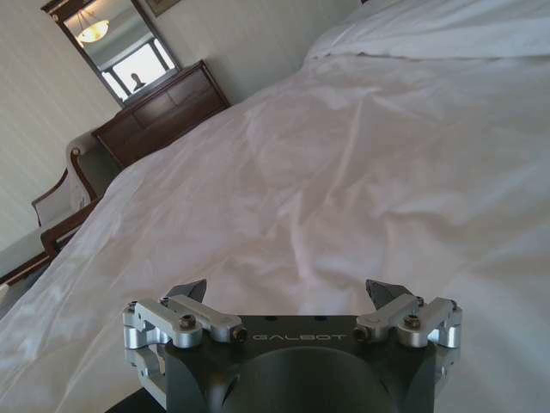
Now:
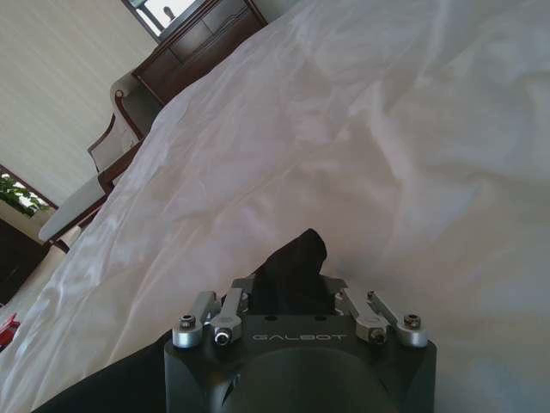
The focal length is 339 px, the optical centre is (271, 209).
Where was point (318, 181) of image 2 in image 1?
[246, 273]
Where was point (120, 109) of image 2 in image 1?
[75, 166]
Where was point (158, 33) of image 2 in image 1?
[124, 98]
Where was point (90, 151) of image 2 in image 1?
[35, 204]
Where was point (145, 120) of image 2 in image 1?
[101, 177]
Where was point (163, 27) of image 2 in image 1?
[130, 92]
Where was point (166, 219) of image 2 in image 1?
[112, 295]
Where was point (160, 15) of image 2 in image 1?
[127, 80]
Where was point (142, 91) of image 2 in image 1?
[100, 150]
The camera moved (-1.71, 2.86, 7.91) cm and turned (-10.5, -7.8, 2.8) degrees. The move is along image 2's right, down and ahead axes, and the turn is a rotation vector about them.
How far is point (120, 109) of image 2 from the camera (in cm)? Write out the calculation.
Match in image 1: (75, 166)
Lens distortion: small
Without the rotation = (75, 166) rotated by (10.5, 7.8, -2.8) degrees = (123, 114)
Disparity in y = 114 - 109 = 5 px, too small to triangulate
Depth ≈ 274.2 cm
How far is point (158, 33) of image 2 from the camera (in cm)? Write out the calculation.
Match in image 1: (124, 98)
Lens distortion: small
Without the rotation = (124, 98) rotated by (10.5, 7.8, -2.8) degrees = (160, 39)
Disparity in y = 39 - 33 = 6 px, too small to triangulate
Depth ≈ 304.5 cm
